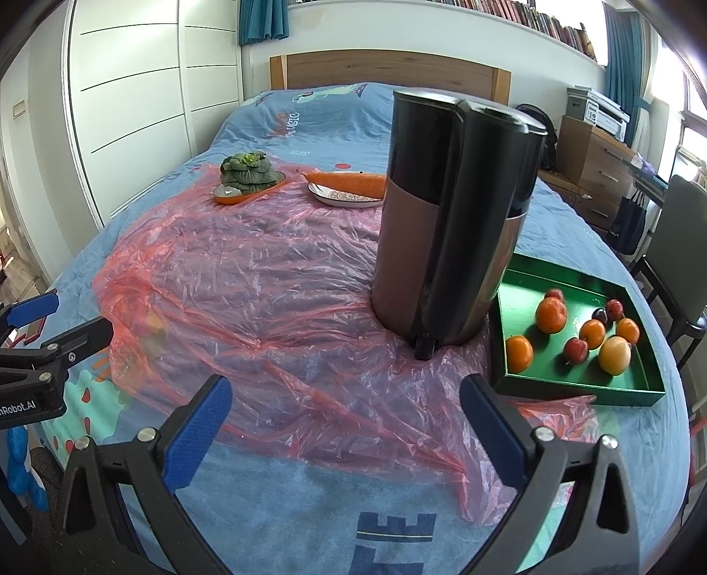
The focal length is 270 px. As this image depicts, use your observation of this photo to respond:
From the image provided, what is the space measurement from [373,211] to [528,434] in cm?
44.5

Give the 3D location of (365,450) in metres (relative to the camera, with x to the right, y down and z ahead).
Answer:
(0.016, 0.122, 0.191)

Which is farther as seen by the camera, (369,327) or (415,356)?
(369,327)

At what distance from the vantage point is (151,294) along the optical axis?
1.058ft

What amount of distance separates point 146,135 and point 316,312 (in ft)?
4.35

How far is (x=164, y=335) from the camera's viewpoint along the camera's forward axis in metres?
0.28

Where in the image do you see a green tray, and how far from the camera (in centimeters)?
[570, 385], 18.6 centimeters

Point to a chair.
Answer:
[676, 248]

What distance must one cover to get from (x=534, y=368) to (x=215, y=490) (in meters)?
0.33

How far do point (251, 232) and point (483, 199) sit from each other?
38.5cm

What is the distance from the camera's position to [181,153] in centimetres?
113.9

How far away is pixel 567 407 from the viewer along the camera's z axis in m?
0.18

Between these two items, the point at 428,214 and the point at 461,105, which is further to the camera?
the point at 428,214

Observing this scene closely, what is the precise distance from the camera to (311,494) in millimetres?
171

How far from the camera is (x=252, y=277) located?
1.129 ft

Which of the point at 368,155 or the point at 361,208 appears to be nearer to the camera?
the point at 361,208

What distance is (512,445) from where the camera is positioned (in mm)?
62

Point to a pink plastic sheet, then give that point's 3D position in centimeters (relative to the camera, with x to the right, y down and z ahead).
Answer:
[248, 283], at (-12.5, -1.6, 33.4)

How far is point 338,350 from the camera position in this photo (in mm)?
258

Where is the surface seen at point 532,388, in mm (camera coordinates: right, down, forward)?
(179, 87, 204)
